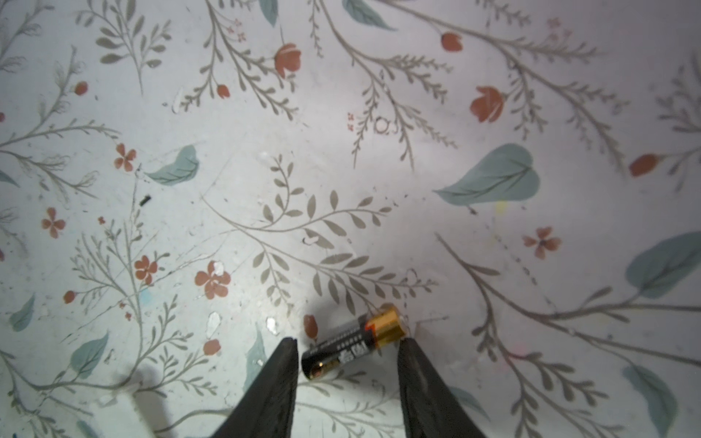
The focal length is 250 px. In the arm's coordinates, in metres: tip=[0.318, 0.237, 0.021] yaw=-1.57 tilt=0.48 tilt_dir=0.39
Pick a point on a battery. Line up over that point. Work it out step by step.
Battery: pixel (378, 329)
Spot straight below the gripper: (345, 352)
Gap right in the picture ≈ 0.012 m
Gap up in the picture ≈ 0.008 m
Picture right, in the arm's axes = (cos(yaw), sin(yaw)) = (cos(-1.57), sin(-1.57)) = (0.001, -1.000)
Picture up, in the arm's axes = (-sin(yaw), cos(yaw)) = (1.000, 0.001)
Move = gap right × picture right + gap up × picture up = 0.012 × (0.001, -1.000) + 0.008 × (1.000, 0.001) = (0.008, -0.012) m
New position = tip + move = (0.318, 0.237) + (0.008, -0.012) = (0.326, 0.225) m
Length of the move = √(0.008² + (-0.012)²) = 0.014 m
Lined up before the move (within 0.02 m)? 0.014 < 0.02, so yes
